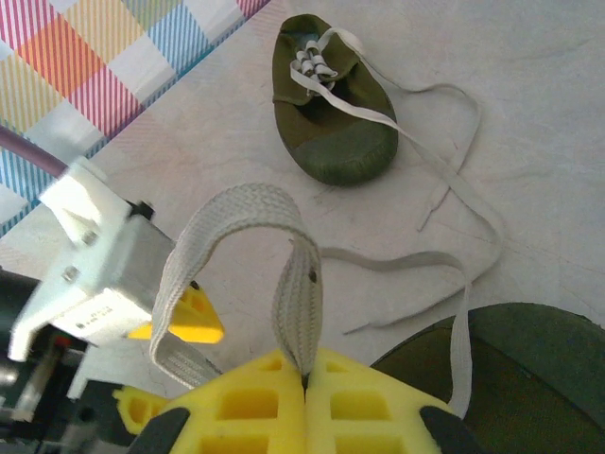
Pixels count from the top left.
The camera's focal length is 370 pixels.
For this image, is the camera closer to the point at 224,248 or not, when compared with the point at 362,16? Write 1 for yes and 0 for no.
1
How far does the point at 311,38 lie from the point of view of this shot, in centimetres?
42.0 centimeters
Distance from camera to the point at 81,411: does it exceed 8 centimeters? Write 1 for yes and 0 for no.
1
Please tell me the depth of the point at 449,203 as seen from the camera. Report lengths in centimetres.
26.7 centimeters
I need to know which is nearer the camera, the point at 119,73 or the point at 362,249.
the point at 362,249
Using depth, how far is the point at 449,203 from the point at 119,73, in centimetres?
61.3 centimeters
